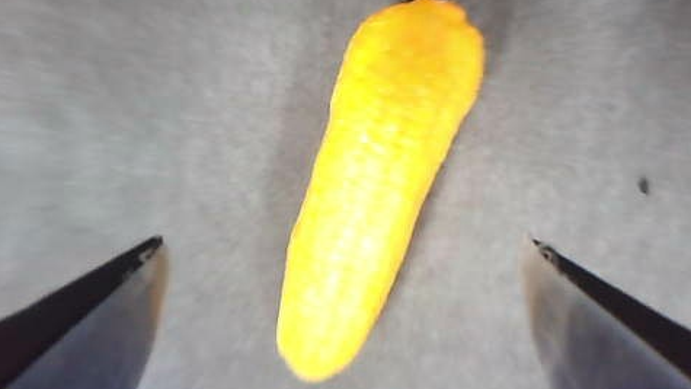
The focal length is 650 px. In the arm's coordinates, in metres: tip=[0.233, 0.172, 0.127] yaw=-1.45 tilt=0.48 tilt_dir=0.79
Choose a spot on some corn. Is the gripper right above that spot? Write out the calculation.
Corn: at (378, 174)
Spot straight below the gripper: (455, 212)
Gap right in the image ≈ -0.019 m
Gap up in the image ≈ 0.014 m
Image right, in the arm's axes = (cos(yaw), sin(yaw)) = (cos(-1.45), sin(-1.45)) = (0.121, -0.993)
Image up, in the arm's axes = (-sin(yaw), cos(yaw)) = (0.993, 0.121)
Move = gap right · image right + gap up · image up = -0.019 · (0.121, -0.993) + 0.014 · (0.993, 0.121) = (0.012, 0.021) m
New position = tip + move = (0.233, 0.172) + (0.012, 0.021) = (0.245, 0.193) m
Distance to move = √(0.012² + 0.021²) = 0.024 m
Lined up (within 0.02 m)? 0.024 ≥ 0.02, so no
